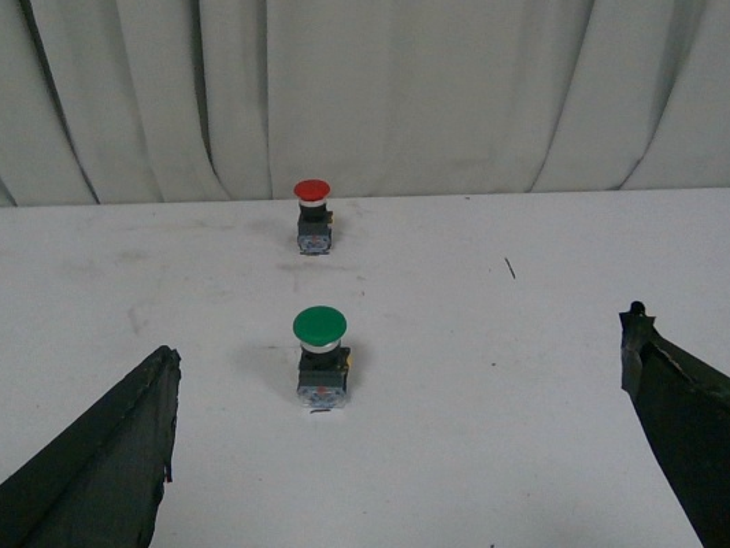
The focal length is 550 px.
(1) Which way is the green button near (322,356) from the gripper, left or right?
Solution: left
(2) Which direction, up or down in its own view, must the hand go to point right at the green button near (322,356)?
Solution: down
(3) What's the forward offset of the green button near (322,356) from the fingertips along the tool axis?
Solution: approx. 21.5 cm
